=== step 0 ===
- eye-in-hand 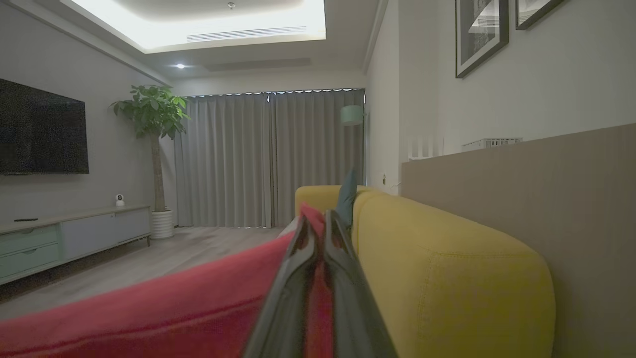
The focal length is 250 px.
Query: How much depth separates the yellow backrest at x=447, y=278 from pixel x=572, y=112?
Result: About 0.24 metres.
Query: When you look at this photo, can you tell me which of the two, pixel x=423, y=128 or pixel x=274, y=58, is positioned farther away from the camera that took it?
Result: Pixel x=274, y=58.
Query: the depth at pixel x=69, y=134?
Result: About 2.22 metres.
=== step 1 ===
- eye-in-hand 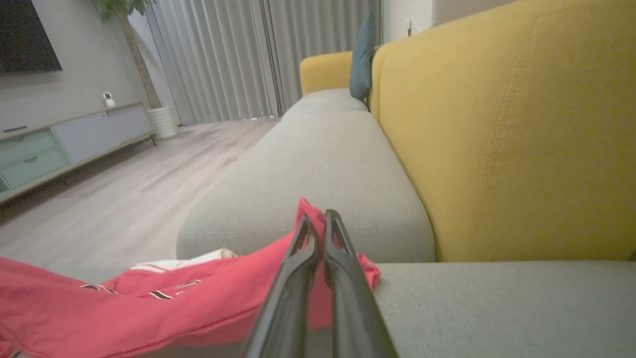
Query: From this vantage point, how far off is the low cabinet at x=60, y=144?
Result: About 1.78 metres.
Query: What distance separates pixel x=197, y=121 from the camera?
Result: About 3.69 metres.
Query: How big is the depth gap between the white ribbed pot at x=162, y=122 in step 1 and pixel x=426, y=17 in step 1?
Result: About 1.53 metres.
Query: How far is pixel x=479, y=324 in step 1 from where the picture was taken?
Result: About 0.23 metres.
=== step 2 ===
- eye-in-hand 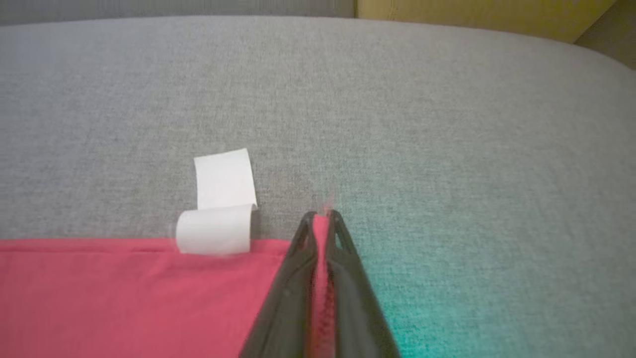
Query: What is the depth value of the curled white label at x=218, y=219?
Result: About 0.10 metres.
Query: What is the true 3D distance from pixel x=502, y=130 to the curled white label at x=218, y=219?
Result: About 0.17 metres.
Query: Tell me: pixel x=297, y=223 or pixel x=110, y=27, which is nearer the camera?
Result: Pixel x=297, y=223.
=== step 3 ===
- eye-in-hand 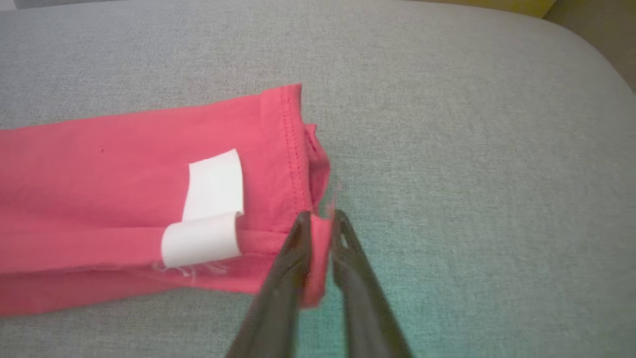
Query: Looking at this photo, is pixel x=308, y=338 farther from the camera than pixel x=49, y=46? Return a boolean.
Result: False
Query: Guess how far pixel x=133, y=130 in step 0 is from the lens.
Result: About 3.08 metres.
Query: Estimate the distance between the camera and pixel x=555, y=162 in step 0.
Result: About 0.50 metres.
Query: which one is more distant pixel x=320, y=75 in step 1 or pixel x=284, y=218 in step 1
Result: Pixel x=320, y=75 in step 1.
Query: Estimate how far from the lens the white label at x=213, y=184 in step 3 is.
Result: About 0.13 metres.
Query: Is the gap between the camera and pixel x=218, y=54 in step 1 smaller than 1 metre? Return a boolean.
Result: False
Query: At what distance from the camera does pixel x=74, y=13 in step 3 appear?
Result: About 0.23 metres.
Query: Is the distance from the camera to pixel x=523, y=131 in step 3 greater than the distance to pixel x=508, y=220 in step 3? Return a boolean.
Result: True
